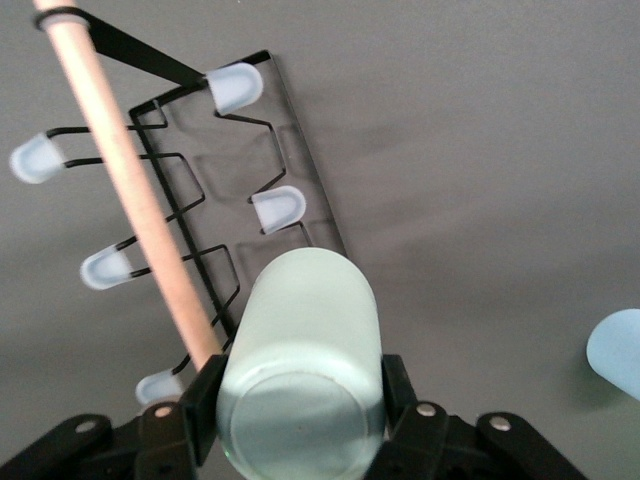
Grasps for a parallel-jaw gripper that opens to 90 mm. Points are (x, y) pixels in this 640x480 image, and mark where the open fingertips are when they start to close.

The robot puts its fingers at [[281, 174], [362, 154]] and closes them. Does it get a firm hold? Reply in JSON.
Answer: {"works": false, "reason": "finger_hits_object"}

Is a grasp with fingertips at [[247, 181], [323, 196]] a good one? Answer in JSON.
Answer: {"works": true}

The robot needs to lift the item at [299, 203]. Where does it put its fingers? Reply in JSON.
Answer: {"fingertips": [[247, 212], [325, 190]]}

